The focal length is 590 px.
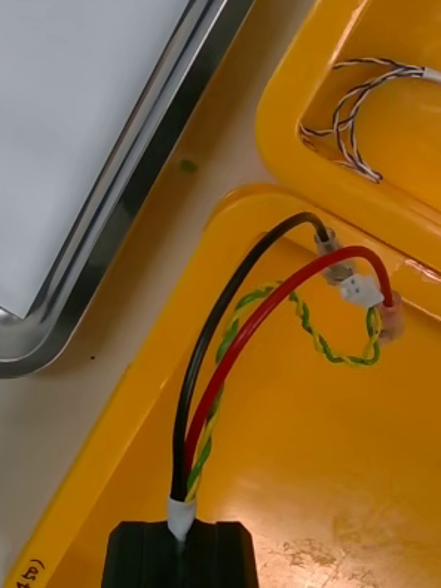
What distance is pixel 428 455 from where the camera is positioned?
0.324m

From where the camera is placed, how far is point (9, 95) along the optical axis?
256mm

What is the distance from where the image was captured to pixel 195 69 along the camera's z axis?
23.0 cm

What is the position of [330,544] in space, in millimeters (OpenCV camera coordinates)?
(61, 140, 343)

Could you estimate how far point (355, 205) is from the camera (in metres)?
0.212

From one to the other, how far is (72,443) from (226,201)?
0.541 feet

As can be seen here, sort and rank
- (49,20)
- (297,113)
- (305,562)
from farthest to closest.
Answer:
(305,562)
(49,20)
(297,113)

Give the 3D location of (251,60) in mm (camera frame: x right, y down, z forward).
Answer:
(14, -105, 257)

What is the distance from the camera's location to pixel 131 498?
330mm

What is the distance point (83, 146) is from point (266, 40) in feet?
0.312

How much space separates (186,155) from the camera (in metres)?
0.271

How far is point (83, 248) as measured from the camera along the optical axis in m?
0.264

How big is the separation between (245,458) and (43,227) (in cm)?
16.2

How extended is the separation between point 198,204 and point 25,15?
0.374ft

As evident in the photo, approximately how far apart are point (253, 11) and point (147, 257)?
0.123m

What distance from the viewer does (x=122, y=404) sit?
0.786 feet

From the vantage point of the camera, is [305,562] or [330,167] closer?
[330,167]

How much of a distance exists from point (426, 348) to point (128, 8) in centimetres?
21.6

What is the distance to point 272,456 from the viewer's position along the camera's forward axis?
323mm

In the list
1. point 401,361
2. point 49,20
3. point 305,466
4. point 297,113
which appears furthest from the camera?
point 305,466

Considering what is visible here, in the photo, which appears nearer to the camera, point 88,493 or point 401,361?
point 88,493

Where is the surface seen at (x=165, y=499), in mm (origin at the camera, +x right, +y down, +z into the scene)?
(-31, 113, 331)

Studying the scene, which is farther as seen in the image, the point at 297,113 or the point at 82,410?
the point at 82,410
